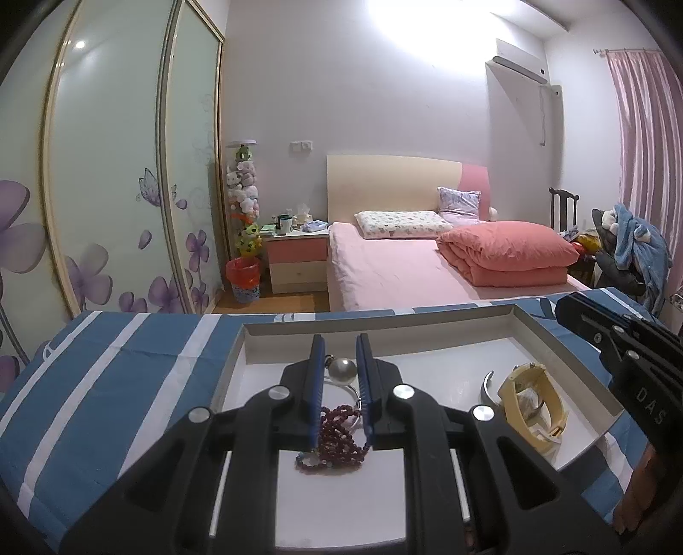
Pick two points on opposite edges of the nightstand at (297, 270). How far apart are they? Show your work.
True span ~ 46.4 cm
Edge pixels: (296, 230), (299, 292)
Span in the image = sqrt((299 - 296)**2 + (292 - 230)**2) = 62 px
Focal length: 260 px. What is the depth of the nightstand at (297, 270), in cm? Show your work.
Depth = focal length * true span / span in the image = 260 * 46.4 / 62 = 194.6 cm
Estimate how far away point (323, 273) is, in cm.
192.0
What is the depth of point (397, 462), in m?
0.147
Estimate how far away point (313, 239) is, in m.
1.820
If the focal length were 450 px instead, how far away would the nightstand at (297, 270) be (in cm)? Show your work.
Depth = focal length * true span / span in the image = 450 * 46.4 / 62 = 336.8 cm
